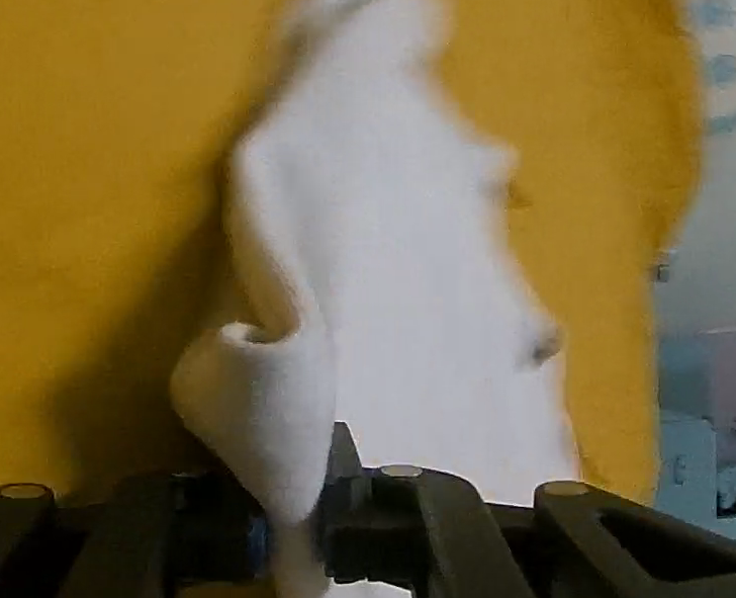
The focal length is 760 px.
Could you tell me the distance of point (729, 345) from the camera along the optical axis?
1934 mm

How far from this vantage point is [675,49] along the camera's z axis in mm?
1652

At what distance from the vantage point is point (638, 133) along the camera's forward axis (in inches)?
60.19

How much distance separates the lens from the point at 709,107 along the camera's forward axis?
191.3 cm

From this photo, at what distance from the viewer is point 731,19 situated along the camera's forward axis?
177.7 cm

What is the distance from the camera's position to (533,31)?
74.7cm

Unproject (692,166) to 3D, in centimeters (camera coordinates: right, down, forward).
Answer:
(80.7, -31.9, 175.7)

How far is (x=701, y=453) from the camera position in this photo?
6.649 ft

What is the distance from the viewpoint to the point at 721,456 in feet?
7.078
